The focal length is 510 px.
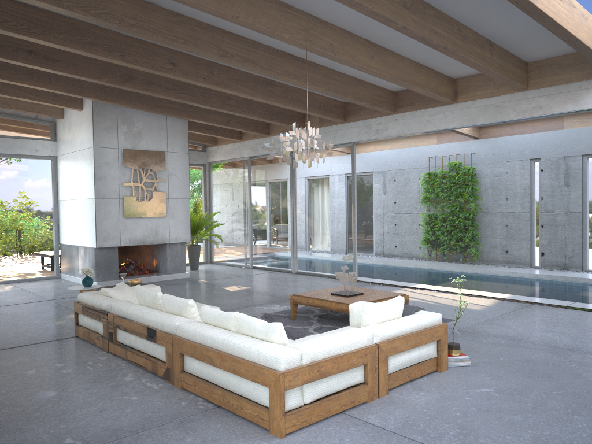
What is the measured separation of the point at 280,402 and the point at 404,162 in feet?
38.4

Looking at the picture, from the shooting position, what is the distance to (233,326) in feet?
13.2

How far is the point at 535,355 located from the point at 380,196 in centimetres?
1010

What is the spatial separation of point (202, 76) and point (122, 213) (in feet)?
11.9

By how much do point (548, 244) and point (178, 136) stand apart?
27.7 feet

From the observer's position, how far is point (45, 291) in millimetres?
9445

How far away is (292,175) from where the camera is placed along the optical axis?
11.5 metres

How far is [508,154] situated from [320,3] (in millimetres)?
7826

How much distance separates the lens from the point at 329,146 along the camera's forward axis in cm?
606

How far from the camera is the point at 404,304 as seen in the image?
15.8 feet

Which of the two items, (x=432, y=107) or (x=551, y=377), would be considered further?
(x=432, y=107)

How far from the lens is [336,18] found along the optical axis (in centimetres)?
619

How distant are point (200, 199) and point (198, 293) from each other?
17.2 feet

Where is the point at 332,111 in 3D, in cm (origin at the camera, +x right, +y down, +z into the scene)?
(70, -211, 977)

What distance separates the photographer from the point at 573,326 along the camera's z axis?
20.1 feet

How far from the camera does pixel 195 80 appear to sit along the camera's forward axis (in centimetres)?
776

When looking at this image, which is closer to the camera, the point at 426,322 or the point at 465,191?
the point at 426,322

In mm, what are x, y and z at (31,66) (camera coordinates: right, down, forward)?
(-3801, -2231, 7368)

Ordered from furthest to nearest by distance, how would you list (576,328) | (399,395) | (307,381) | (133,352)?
(576,328) → (133,352) → (399,395) → (307,381)

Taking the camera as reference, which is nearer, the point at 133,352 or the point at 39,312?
the point at 133,352

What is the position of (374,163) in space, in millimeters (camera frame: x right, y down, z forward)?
(2290, -1715, 14987)

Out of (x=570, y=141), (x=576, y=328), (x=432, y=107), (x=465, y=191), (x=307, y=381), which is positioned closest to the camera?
(x=307, y=381)

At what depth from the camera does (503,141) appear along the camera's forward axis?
1211 centimetres
